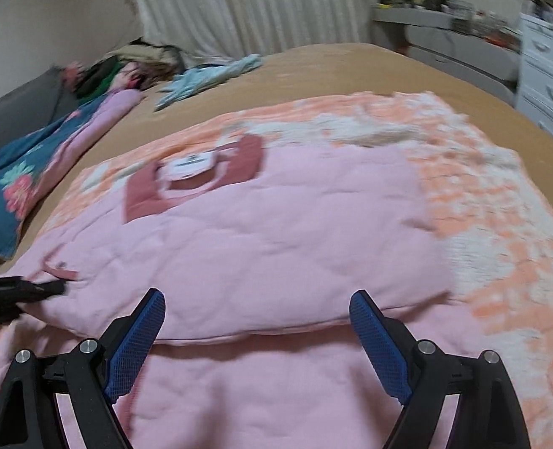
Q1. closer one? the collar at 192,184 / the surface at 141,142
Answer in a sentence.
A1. The collar at 192,184 is in front.

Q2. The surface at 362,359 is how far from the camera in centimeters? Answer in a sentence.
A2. Its depth is about 15.2 centimeters.

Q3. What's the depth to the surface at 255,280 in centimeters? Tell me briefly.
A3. 17.6 centimeters, roughly.

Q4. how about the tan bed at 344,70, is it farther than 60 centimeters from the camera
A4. Yes

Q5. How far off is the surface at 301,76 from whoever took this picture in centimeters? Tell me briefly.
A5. About 75.1 centimeters.

